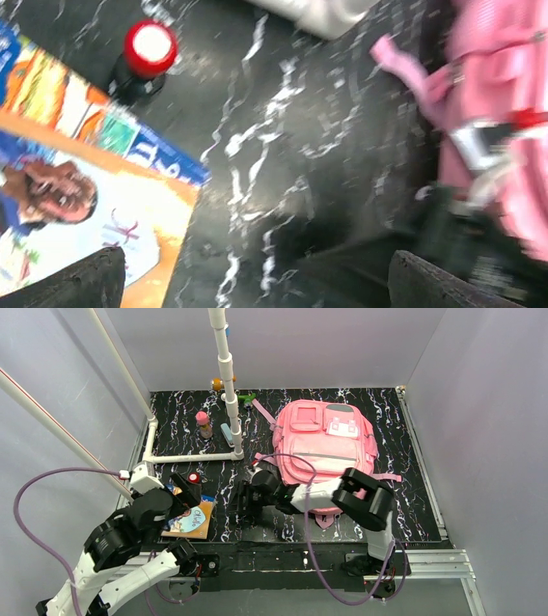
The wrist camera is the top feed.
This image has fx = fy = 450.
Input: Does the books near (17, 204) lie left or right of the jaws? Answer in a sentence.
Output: Horizontally, the books near (17, 204) is offset from the gripper to the left.
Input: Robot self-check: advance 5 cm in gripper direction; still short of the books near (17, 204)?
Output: Yes
